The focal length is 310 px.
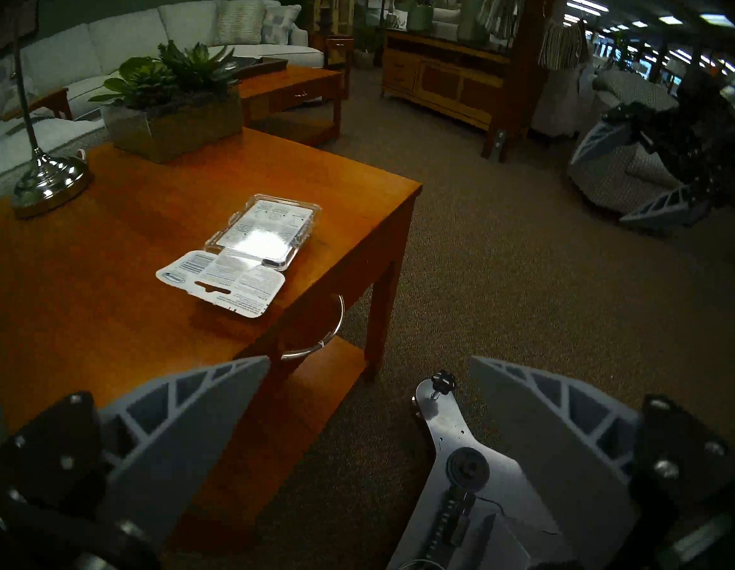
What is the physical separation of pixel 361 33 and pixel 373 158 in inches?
144.53

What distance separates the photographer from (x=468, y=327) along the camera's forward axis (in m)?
1.070

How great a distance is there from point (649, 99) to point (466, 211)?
1.242 metres

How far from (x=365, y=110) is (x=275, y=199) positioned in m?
2.834

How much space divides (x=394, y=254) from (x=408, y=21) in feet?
10.813

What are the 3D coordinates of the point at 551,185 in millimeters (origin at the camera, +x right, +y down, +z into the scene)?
(1259, -676, 1971)

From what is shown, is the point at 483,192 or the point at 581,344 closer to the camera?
the point at 581,344

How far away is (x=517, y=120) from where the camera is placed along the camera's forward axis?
1994 mm

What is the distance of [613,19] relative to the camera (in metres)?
2.638

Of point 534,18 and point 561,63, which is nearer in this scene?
point 534,18

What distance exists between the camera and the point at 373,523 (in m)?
0.643

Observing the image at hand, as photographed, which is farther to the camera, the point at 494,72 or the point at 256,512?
the point at 494,72

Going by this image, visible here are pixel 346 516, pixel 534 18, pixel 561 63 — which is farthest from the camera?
pixel 561 63

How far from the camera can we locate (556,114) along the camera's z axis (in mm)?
2286

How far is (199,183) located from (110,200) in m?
0.131

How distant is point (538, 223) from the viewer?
5.260 feet

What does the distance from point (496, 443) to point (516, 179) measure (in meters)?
1.774

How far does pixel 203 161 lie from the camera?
48.7 cm

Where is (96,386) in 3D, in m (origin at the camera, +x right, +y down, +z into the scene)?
(-0.212, 0.081, 0.208)

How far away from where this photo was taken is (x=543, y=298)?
1205 millimetres

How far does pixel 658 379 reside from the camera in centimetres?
95.5

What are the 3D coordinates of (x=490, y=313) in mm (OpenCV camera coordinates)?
(457, 106, 1126)

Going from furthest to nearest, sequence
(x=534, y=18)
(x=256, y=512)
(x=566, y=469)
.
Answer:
(x=534, y=18)
(x=256, y=512)
(x=566, y=469)
